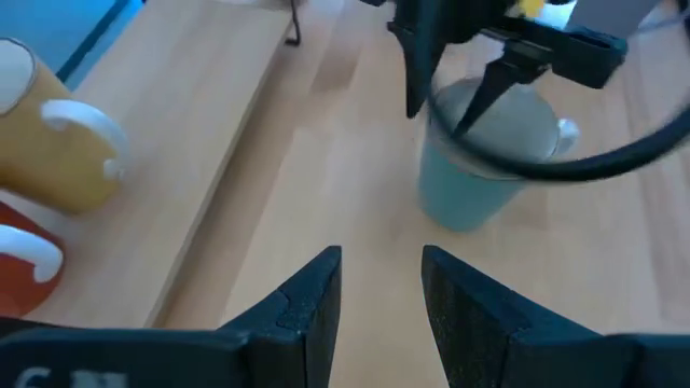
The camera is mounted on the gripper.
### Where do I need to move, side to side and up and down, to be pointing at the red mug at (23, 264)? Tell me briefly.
Shift 244 mm left and 74 mm down.

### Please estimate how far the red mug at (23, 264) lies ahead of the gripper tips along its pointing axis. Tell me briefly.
I'd say 120 mm.

